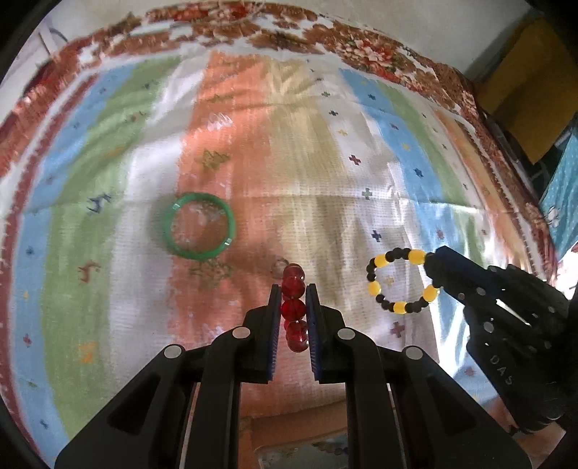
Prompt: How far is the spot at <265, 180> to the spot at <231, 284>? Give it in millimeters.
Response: Roughly 122 mm.

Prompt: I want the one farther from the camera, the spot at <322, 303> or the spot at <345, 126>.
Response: The spot at <345, 126>.

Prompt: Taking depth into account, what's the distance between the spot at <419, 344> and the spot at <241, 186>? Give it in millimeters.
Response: Roughly 279 mm.

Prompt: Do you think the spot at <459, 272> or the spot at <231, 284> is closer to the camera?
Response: The spot at <459, 272>.

